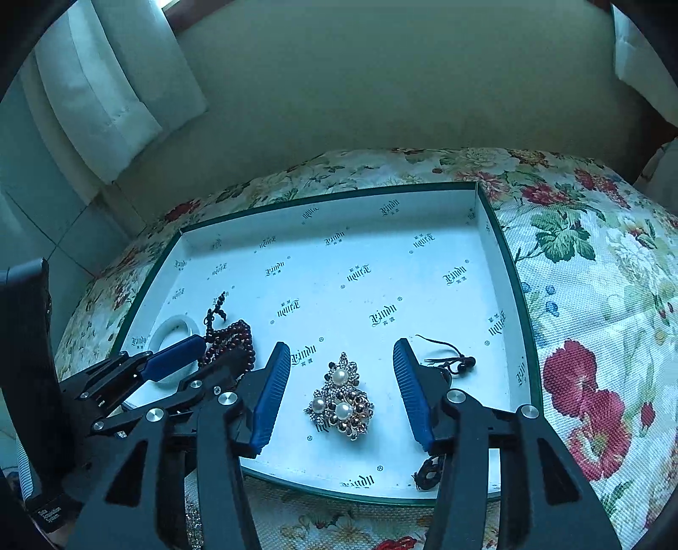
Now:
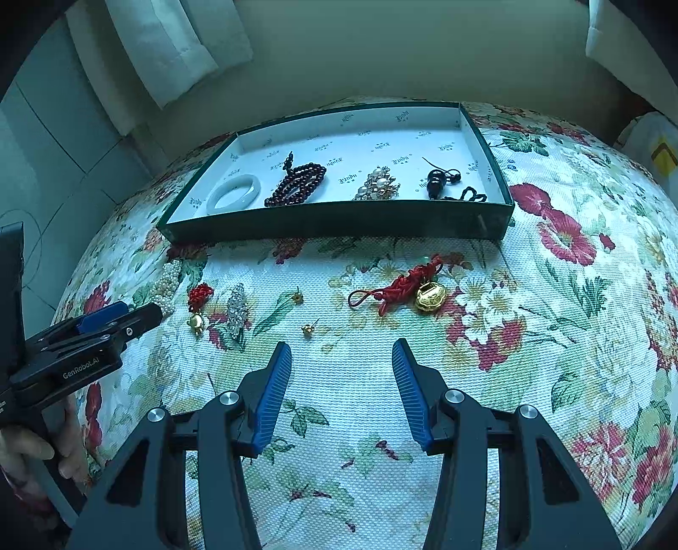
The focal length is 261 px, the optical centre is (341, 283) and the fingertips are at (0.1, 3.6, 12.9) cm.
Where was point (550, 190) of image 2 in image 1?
[598, 345]
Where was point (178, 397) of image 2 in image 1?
out of view
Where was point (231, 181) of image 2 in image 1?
[170, 319]
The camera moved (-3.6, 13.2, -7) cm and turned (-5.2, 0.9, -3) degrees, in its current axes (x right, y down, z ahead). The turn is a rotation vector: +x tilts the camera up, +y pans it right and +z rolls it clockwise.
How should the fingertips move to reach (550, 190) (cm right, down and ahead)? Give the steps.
Match in image 1: (598, 345)
Lens distortion: too large to triangulate
Estimated depth ≈ 18.2 cm
Right of the camera ≈ 20.5 cm
Down from the camera ≈ -9.2 cm
From the fingertips = (right, down, depth) - fingertips = (20.5, -9.2, 18.2) - (0.1, 3.6, 12.9) = (20.4, -12.8, 5.3) cm
Would the fingertips close on that exact spot? no
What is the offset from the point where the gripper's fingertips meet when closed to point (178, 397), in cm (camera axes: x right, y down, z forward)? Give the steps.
Match in image 1: out of view, so can't triangulate
Estimated depth ≈ 15.0 cm
Right of the camera ≈ -12.0 cm
Down from the camera ≈ 8.4 cm
From the fingertips = (right, down, depth) - fingertips = (-12.0, 8.4, 15.0) - (0.1, 3.6, 12.9) = (-12.1, 4.8, 2.1) cm
Would the fingertips close on that exact spot? no
